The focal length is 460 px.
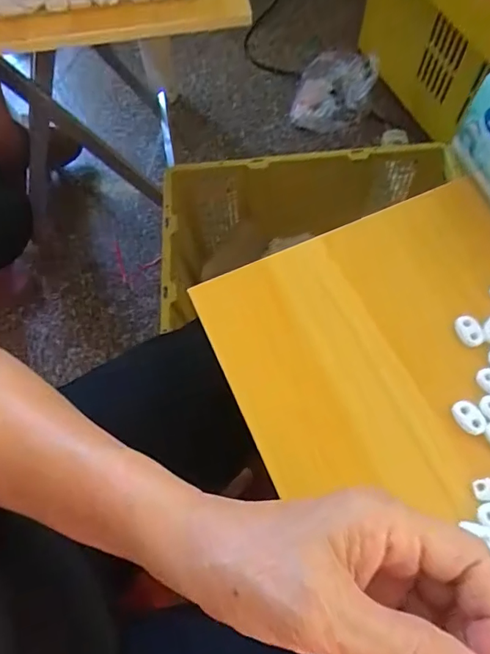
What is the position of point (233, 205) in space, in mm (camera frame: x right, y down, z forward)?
(-21, -210, 795)

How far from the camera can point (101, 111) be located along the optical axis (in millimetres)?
1136

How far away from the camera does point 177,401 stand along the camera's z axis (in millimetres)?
496

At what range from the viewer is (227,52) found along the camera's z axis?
112.8 cm

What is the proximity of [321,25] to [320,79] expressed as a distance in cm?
22.9

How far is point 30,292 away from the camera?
93.5cm

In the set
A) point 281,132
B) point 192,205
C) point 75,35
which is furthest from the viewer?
point 281,132

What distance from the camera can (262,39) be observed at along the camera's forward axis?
1.16 meters

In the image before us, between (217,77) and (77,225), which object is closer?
(77,225)

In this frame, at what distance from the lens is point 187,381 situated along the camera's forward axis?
49.4 cm

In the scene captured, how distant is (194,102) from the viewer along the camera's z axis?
1126 mm

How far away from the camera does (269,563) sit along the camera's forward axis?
175 millimetres

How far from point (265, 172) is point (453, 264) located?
17.77 inches

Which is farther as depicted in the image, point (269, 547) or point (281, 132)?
point (281, 132)

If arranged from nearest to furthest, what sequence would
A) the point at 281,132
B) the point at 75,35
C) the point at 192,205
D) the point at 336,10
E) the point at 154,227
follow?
the point at 75,35 < the point at 192,205 < the point at 154,227 < the point at 281,132 < the point at 336,10

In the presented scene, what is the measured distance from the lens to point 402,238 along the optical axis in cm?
36.1

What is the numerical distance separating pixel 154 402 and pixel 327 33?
114.0cm

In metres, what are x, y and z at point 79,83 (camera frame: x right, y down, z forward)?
(-0.389, -0.573, 1.081)

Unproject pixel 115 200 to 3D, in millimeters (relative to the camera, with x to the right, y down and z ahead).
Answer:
(-281, -273, 994)

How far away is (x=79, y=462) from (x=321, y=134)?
98.5 cm

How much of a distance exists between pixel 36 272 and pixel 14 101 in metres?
0.33

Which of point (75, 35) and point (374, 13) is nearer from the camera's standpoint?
point (75, 35)

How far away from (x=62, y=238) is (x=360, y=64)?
75.2cm
